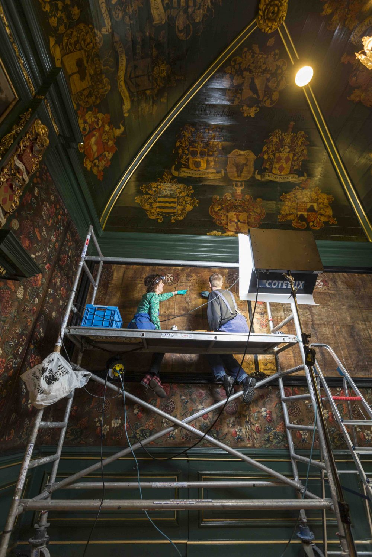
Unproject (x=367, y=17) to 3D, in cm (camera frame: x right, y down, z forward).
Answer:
(284, -410, 437)

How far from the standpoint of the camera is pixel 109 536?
2969mm

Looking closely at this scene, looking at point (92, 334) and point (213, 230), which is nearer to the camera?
point (92, 334)

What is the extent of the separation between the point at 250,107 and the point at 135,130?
220 cm

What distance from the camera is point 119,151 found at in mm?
4824

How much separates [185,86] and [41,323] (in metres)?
4.72

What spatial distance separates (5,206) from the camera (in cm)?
227

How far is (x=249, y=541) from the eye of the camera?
2988mm

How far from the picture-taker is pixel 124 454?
278 centimetres

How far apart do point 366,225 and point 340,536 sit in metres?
5.10

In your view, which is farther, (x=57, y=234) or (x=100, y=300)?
(x=100, y=300)

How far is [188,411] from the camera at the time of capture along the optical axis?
144 inches

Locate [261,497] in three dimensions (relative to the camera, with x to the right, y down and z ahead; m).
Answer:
(0.87, 2.52, 3.21)

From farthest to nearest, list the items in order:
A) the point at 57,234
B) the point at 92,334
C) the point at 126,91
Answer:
the point at 126,91, the point at 57,234, the point at 92,334

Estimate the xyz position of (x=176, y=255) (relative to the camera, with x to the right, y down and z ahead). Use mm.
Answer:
(-172, -421, 5047)

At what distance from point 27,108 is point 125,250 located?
8.82ft

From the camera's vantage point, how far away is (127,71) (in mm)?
4012

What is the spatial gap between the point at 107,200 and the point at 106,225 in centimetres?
45

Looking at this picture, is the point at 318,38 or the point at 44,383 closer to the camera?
the point at 44,383

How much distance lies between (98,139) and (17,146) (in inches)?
81.6

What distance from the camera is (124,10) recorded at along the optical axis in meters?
3.48

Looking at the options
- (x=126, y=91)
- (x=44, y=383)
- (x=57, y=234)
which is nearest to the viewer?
(x=44, y=383)

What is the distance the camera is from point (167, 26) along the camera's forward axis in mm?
4055
